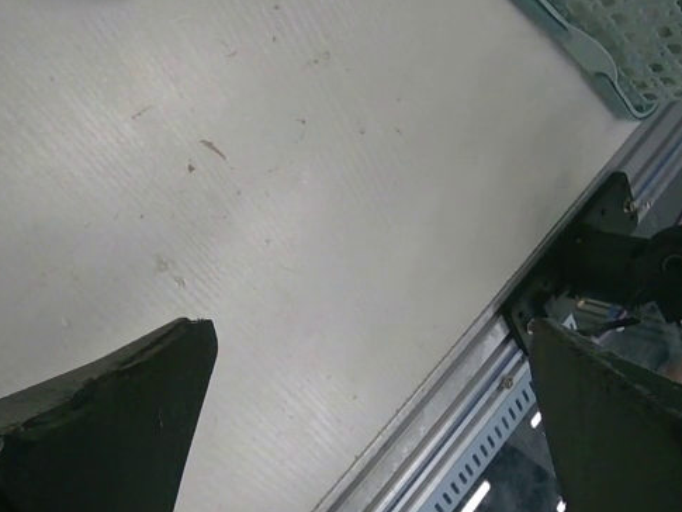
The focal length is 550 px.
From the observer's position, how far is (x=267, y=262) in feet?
1.074

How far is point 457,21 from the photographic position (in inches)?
14.87

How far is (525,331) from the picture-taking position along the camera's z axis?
1.544ft

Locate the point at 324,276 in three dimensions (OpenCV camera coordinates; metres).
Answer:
(-0.010, 0.013, 0.351)

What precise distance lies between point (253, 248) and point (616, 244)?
308mm

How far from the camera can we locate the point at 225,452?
333 mm

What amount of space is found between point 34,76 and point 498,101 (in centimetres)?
30.6

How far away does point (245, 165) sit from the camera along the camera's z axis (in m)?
0.309

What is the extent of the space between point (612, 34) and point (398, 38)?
21.9 centimetres

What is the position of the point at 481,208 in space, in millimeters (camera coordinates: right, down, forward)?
(109, -36, 422)

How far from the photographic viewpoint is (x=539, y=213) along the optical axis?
463 mm

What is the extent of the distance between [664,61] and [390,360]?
34.2 centimetres

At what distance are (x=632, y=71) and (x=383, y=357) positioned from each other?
33.7cm

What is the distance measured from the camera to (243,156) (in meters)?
0.308

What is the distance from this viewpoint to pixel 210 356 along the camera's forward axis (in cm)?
15.4

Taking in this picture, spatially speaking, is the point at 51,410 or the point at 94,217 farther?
the point at 94,217

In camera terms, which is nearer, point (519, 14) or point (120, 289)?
point (120, 289)

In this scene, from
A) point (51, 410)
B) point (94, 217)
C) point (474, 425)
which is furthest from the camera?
point (474, 425)

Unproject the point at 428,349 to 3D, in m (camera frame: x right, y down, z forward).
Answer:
(0.066, 0.071, 0.416)

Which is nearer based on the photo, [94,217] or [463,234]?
[94,217]

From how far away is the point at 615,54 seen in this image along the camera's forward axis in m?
0.464

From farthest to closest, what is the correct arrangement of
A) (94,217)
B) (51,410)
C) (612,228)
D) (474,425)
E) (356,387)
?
1. (612,228)
2. (474,425)
3. (356,387)
4. (94,217)
5. (51,410)

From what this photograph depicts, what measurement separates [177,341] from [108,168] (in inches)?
6.81
